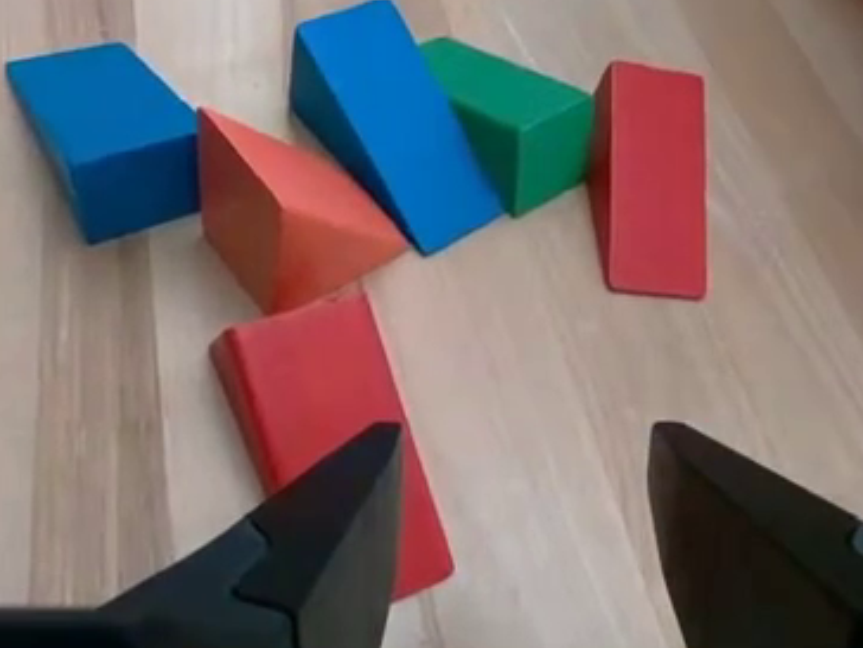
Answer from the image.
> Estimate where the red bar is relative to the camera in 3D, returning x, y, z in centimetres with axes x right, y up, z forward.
(5.3, 3.8, 20.7)
